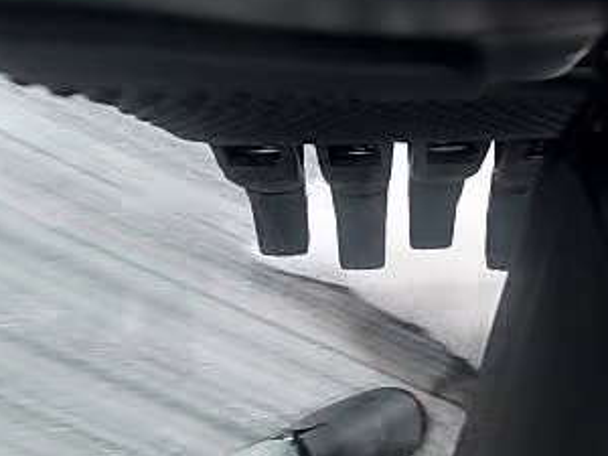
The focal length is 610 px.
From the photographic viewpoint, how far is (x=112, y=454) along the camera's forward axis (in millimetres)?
599

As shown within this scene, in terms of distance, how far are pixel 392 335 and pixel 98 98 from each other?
1.825 ft

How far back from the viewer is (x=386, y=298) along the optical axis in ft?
2.021

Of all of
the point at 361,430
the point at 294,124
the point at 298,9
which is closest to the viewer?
the point at 298,9

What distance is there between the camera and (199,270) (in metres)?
0.627

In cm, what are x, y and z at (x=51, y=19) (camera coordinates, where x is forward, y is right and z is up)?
(6.6, -2.5, 2.1)

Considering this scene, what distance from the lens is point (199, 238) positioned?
24.93 inches

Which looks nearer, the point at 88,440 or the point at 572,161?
the point at 572,161

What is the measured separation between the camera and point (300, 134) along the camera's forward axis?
0.090 metres

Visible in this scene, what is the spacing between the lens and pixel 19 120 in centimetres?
66.0

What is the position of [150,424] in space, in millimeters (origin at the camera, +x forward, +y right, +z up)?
(602, -135, -178)

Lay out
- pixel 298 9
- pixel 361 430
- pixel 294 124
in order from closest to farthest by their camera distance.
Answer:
1. pixel 298 9
2. pixel 294 124
3. pixel 361 430

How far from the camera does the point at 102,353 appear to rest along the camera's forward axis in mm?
616

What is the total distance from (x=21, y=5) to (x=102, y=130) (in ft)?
2.039

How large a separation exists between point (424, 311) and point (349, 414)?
0.400 feet

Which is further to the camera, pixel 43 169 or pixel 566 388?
pixel 43 169

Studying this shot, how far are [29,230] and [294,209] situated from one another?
21.39 inches

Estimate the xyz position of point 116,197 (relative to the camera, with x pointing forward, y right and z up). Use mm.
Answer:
(644, -179, 31)

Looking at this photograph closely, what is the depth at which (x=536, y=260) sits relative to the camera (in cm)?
7.4

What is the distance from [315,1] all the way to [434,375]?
1.899ft

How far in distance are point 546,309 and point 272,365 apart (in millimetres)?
550

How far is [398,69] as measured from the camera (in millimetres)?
67
